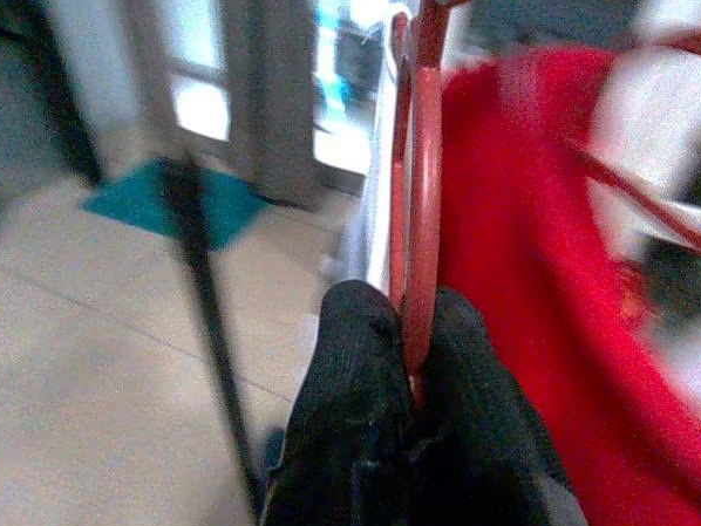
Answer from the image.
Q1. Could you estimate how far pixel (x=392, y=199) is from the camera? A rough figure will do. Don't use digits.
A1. fourteen centimetres

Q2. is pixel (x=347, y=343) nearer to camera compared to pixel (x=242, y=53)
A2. yes

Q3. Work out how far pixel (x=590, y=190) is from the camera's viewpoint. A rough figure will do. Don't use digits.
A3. eighteen centimetres

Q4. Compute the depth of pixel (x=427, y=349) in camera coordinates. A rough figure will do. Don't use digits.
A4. seven centimetres

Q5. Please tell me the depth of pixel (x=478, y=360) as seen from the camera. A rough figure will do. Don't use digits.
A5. seven centimetres

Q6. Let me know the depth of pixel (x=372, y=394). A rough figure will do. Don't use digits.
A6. six centimetres

